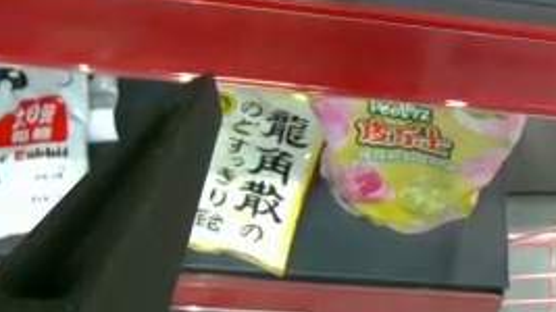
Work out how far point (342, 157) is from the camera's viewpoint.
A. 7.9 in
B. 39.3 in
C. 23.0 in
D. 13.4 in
C

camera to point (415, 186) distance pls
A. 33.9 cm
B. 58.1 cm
B

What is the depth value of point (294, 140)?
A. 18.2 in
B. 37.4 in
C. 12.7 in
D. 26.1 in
D

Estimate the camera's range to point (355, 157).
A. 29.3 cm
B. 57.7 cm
B

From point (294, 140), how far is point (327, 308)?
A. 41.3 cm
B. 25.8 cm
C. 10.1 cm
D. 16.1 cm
D

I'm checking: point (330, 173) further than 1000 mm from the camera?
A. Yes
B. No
B

